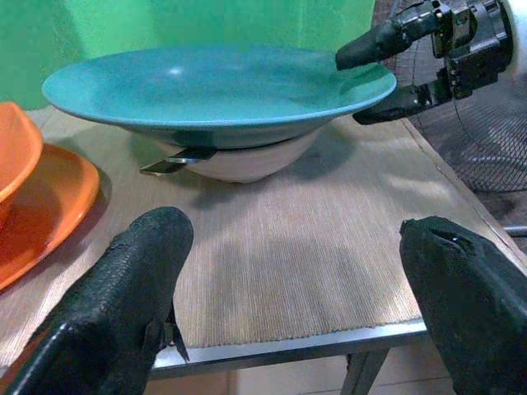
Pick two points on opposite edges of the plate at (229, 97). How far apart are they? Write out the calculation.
True size ≈ 17.5 cm
Opposite edges: (47, 97), (384, 97)
Apparent size = 384 − 47 = 337 px
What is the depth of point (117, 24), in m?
0.35
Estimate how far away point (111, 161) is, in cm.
29.9
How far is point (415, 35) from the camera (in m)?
0.21
